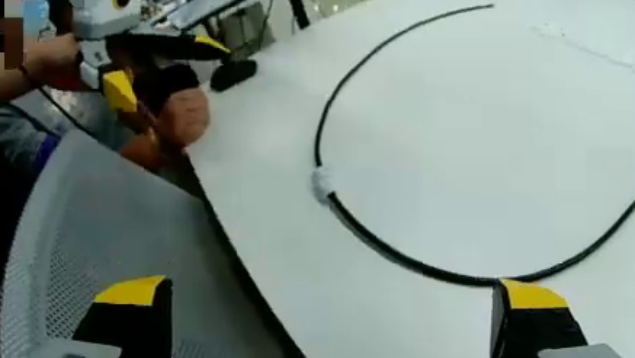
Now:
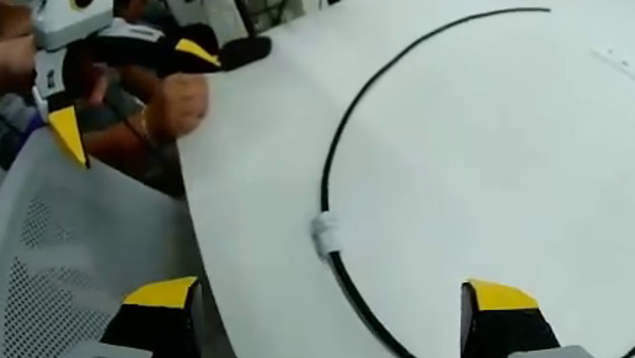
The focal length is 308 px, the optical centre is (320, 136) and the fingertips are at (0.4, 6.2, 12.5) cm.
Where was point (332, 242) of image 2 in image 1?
[328, 187]
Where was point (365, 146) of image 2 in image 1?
[349, 127]
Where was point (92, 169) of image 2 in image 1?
[121, 166]
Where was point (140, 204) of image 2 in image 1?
[164, 198]
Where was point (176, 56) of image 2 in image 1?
[196, 46]
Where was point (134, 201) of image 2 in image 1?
[159, 195]
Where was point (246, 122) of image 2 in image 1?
[245, 123]
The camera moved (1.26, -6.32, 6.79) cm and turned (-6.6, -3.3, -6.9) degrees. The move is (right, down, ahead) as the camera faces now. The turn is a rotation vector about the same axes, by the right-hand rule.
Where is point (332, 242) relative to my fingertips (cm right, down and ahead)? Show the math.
Same point in image 1: (328, 187)
Lens distortion: small
Corrected for the turn = (328, 187) rotated by (6.6, 3.3, 6.9) degrees = (342, 153)
Disparity in y = 153 - 242 = -89 px
Pixels from centre = 153 - 136 = 17 px
Depth = (focal length * move down - pixels from centre * move ahead) / disparity = (308 * (-6.32) - 17 * 6.79) / (-89) = (-1946.56 - 115.43) / (-89) = -2061.99 / (-89) = 23.2 cm
Right of the camera ≈ 0.9 cm
Down from the camera ≈ 8.3 cm
Offset = (right, down, depth) - fingertips = (0.9, 8.3, 23.2) - (0.4, 6.2, 12.5) = (0.5, 2.1, 10.7) cm
Between the fingers? no
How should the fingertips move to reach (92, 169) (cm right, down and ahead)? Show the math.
Same point in image 1: (121, 166)
Lens distortion: too large to triangulate
Estimated depth ≈ 23.8 cm
Right of the camera ≈ -22.2 cm
Down from the camera ≈ 3.2 cm
Offset = (right, down, depth) - fingertips = (-22.2, 3.2, 23.8) - (0.4, 6.2, 12.5) = (-22.6, -3.0, 11.3) cm
Between the fingers? no
